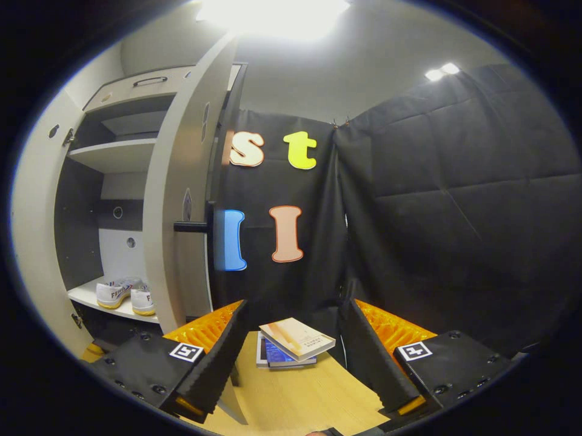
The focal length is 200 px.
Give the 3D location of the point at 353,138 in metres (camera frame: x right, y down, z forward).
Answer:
(0.352, -0.519, 0.979)

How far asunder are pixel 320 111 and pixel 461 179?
108.3cm

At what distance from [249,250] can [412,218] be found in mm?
725

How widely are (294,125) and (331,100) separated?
0.425 metres

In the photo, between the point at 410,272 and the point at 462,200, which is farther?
the point at 410,272

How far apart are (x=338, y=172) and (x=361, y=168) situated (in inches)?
8.68

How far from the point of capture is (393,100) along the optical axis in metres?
0.707

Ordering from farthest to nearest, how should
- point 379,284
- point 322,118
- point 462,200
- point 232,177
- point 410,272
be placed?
point 322,118, point 232,177, point 379,284, point 410,272, point 462,200

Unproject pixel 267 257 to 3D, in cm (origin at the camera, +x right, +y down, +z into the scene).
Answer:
(-11.6, 21.7, 93.0)

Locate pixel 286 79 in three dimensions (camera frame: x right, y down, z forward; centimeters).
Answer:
(-5.1, -118.4, 109.6)

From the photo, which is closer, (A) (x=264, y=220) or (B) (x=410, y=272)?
(B) (x=410, y=272)

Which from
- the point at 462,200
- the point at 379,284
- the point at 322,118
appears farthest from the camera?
the point at 322,118

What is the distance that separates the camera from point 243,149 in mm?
933

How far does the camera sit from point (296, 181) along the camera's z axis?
103.4 cm

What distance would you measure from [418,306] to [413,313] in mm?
44

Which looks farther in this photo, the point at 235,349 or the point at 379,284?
the point at 379,284

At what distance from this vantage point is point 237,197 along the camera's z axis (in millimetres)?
906

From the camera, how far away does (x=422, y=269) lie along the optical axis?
1.773 feet

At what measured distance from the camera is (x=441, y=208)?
1.612 feet

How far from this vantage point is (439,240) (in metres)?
0.488

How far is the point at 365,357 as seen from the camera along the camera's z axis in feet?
0.259

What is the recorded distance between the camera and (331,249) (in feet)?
3.344

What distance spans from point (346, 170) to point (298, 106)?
0.614 meters
